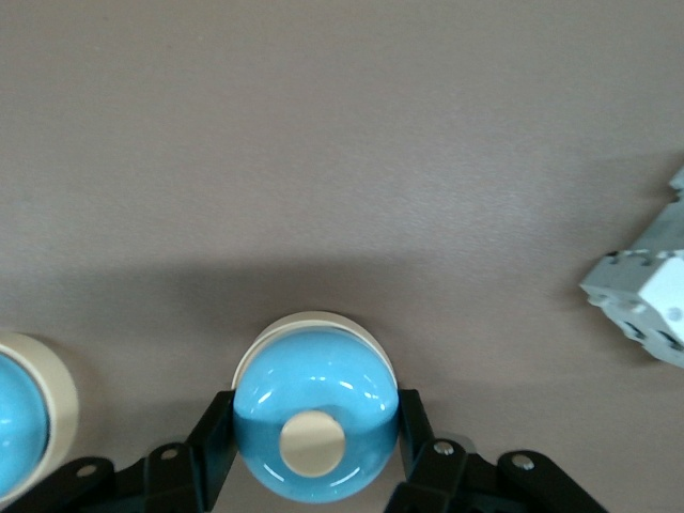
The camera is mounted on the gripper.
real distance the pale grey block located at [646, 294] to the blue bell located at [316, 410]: 10.5 centimeters
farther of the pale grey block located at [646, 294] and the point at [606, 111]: the point at [606, 111]
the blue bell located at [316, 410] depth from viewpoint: 12.1 centimeters
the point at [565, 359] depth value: 15.8 centimeters
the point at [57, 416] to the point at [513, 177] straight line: 19.8 centimeters
